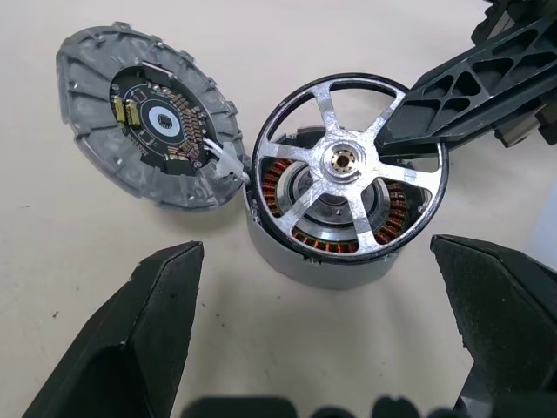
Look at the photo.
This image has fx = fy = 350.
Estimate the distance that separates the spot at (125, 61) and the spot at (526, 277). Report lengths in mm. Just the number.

135

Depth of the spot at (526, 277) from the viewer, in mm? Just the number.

68

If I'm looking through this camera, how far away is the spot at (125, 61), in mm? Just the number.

121

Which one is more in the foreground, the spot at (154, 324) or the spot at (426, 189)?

spot at (154, 324)

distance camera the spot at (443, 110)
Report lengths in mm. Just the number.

117

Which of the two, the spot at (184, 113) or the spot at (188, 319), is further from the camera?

spot at (184, 113)

